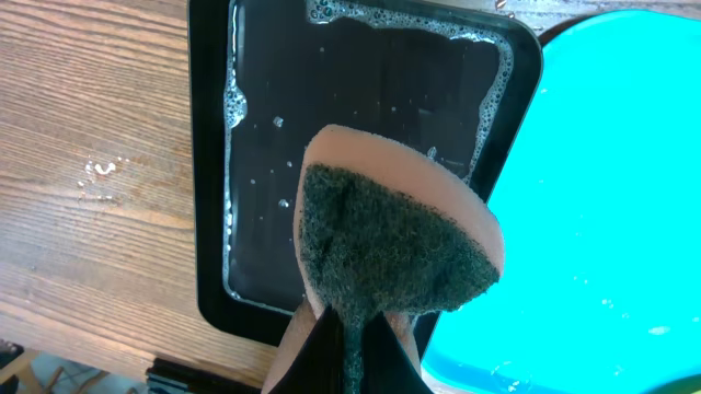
Query: Hey, which is nearer the camera, the spot at pixel (541, 286) or the spot at pixel (364, 35)?
Result: the spot at pixel (364, 35)
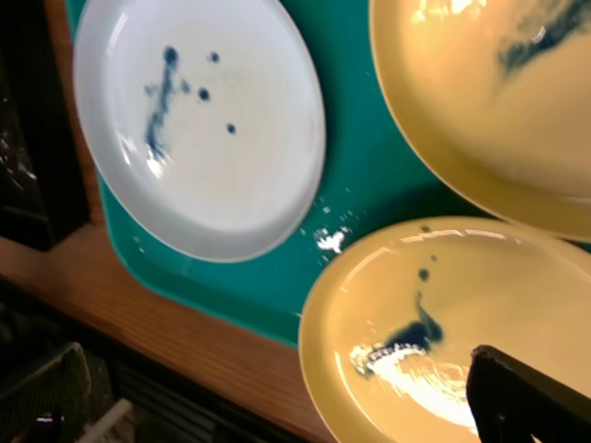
Query: Hey, which is nearer the camera, the spot at pixel (482, 127) or the spot at pixel (376, 416)?
Result: the spot at pixel (482, 127)
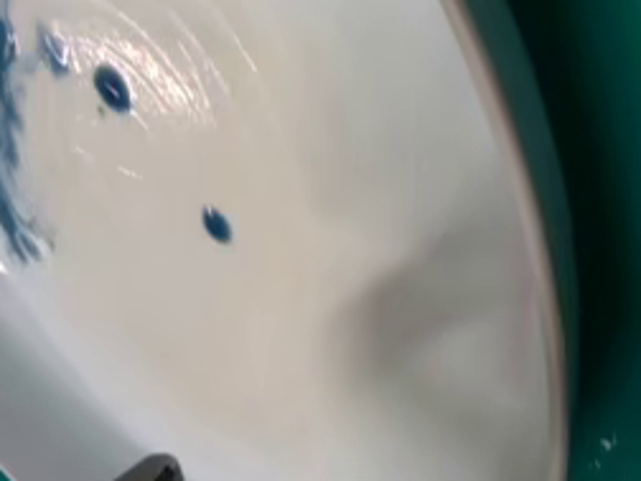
Query: Hey, which is nearer the camera, the spot at pixel (115, 3) or the spot at pixel (75, 393)?
Result: the spot at pixel (115, 3)
